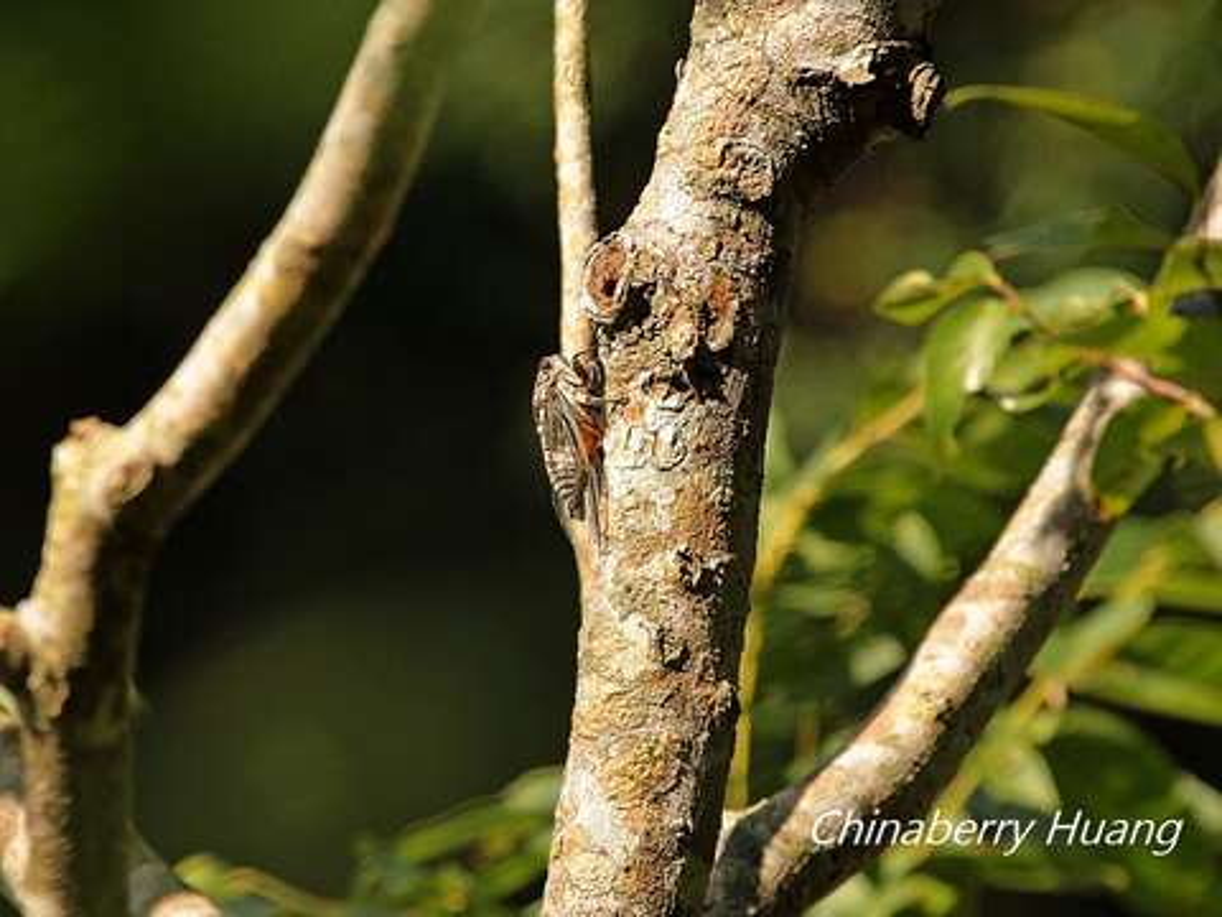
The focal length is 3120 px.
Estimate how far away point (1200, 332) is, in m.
0.597
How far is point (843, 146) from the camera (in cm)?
47.6
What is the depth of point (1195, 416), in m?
0.599
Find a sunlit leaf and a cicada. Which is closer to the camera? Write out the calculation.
Sunlit leaf: at (1101, 126), depth: about 62.1 cm
Cicada: at (574, 436), depth: about 53.9 cm
Compare the depths: 53.9 < 62.1
Closer: cicada
